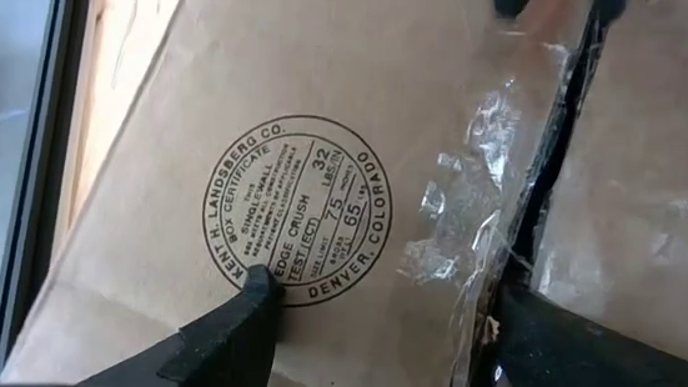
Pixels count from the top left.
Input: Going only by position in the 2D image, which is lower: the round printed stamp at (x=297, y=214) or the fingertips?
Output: the fingertips
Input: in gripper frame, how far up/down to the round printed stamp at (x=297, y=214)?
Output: up by 2.0 centimeters
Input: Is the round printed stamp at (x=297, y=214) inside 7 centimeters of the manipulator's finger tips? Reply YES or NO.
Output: YES
